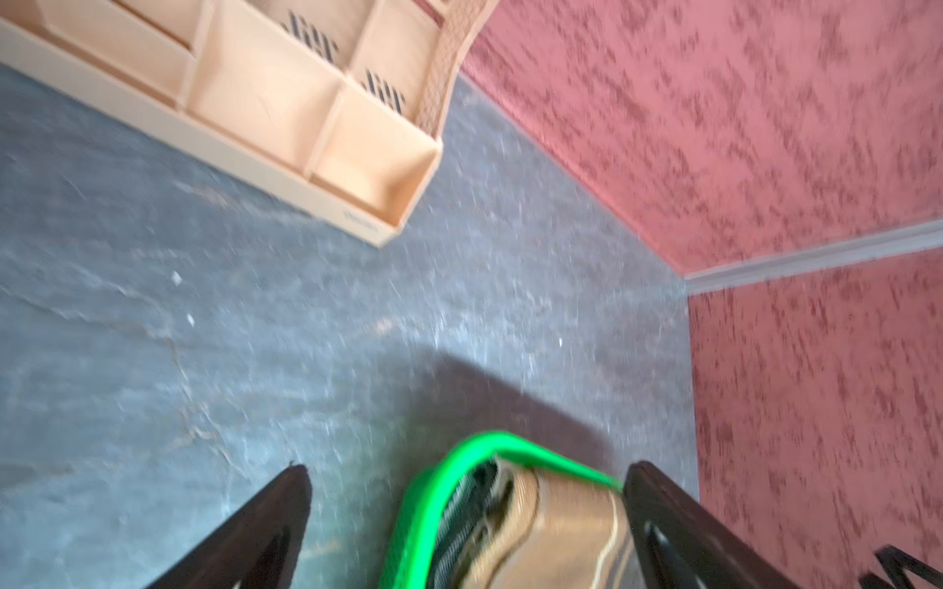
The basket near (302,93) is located 0.279 meters from the end effector's fingertips.
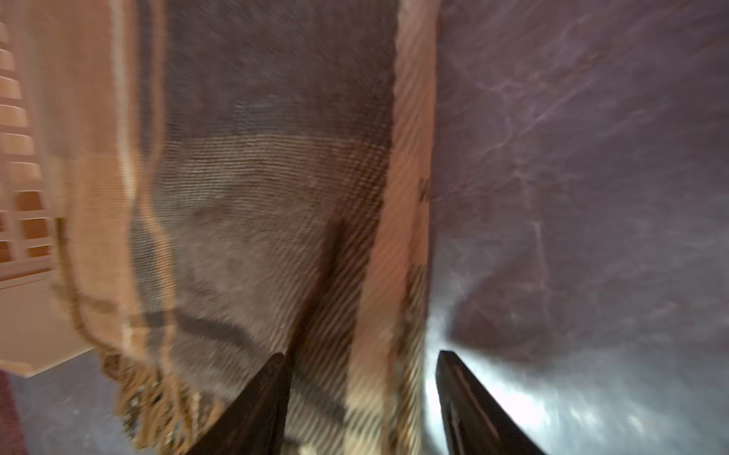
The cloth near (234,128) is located 0.098 meters from the end effector's fingertips.
